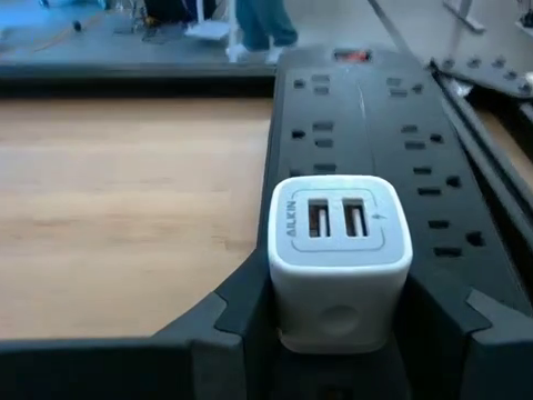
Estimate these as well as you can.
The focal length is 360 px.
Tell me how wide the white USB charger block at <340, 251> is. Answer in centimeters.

I'd put it at 3.0 centimeters.

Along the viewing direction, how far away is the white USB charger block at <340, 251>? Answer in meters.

That's 0.080 meters.

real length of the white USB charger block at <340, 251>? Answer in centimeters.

About 4.8 centimeters, I think.

